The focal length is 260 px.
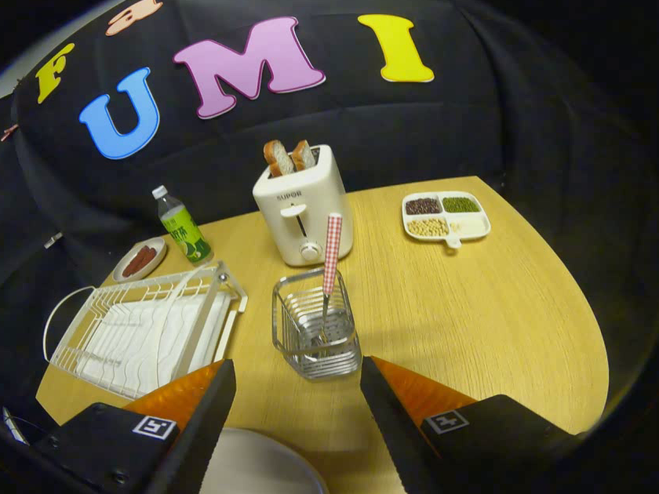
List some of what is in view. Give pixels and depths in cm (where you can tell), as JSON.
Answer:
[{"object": "white plate", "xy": [261, 484]}, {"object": "spoon", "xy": [330, 263], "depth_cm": 25.1}, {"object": "green bottle", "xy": [182, 227], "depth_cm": 44.7}, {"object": "white dish rack", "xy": [147, 332], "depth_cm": 34.7}, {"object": "clear wire basket", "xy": [318, 334]}, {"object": "white toaster", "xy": [304, 204], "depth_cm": 34.2}]

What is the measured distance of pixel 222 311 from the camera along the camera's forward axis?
0.34 metres

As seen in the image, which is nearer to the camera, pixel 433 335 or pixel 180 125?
pixel 433 335

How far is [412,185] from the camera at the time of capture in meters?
0.59

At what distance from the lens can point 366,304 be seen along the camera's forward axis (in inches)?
12.90

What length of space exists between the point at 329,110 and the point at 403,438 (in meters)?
0.70

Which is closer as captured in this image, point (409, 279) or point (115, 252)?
point (409, 279)

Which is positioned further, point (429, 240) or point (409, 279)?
point (429, 240)

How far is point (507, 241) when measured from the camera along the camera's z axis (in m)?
0.36

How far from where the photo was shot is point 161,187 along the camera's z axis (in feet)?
1.35

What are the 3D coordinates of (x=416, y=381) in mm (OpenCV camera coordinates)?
(44, 72, 103)

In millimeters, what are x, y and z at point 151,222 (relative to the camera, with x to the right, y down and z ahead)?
(-616, -111, 743)

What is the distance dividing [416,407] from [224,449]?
22.0 cm

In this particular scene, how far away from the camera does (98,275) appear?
2.462 ft

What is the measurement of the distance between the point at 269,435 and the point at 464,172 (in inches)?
34.52

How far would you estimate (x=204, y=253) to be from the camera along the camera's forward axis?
1.639 feet

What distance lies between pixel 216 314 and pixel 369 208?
38.4cm

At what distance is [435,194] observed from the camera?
489 millimetres
